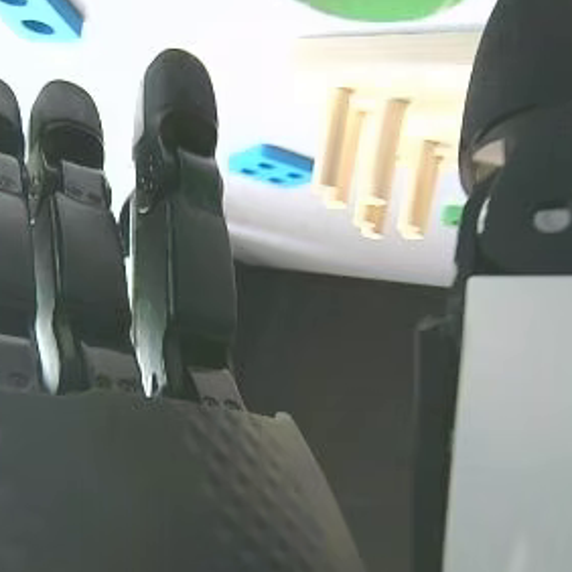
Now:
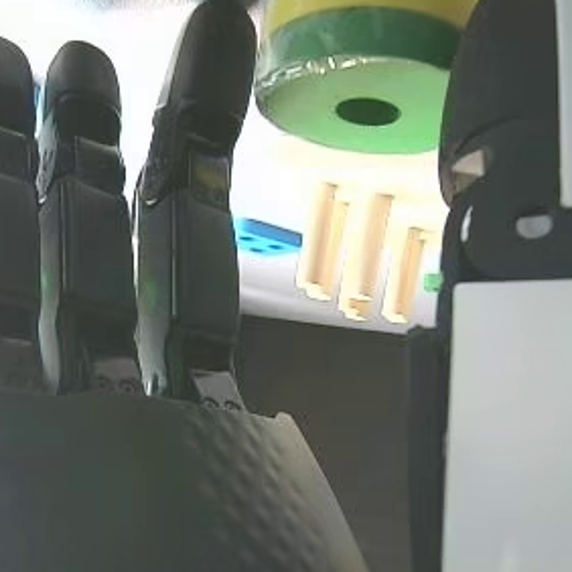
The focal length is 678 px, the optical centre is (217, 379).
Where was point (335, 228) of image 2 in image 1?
[348, 132]
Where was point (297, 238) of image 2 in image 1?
[312, 164]
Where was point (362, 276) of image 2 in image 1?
[373, 179]
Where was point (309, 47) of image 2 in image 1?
out of view
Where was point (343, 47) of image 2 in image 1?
out of view
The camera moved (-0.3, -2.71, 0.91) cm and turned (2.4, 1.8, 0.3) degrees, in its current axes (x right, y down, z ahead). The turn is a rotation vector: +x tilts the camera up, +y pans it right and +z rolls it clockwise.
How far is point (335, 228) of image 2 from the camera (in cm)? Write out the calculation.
Match in image 1: (348, 132)
Lens distortion: small
Without the rotation = (348, 132) rotated by (-2.4, -1.8, -0.3) degrees = (323, 164)
Shift in y = 164 - 228 = -64 px
Pixels from centre = 164 - 379 = -215 px
Depth = (focal length · move down - pixels from centre · move ahead) / shift = (678 · (-2.71) - (-215) · 0.91) / (-64) = (-1837.38 - (-195.65)) / (-64) = -1641.73 / (-64) = 25.7 cm
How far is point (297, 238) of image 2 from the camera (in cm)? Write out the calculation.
Match in image 1: (312, 164)
Lens distortion: small
Without the rotation = (312, 164) rotated by (-2.4, -1.8, -0.3) degrees = (288, 195)
Shift in y = 195 - 238 = -43 px
Pixels from centre = 195 - 379 = -184 px
Depth = (focal length · move down - pixels from centre · move ahead) / shift = (678 · (-2.71) - (-184) · 0.91) / (-43) = (-1837.38 - (-167.44)) / (-43) = -1669.94 / (-43) = 38.8 cm
